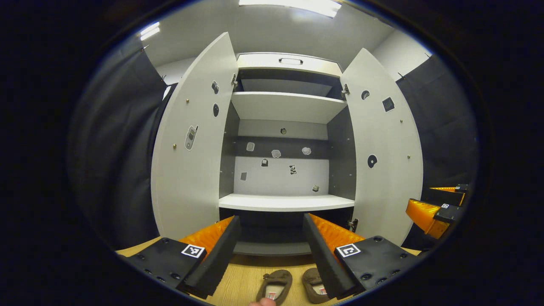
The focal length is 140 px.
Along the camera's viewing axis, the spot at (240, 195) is 0.604 metres out.
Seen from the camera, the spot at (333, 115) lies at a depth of 0.636 metres.
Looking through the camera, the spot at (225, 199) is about 0.485 metres away.
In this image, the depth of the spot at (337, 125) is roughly 0.604 metres.
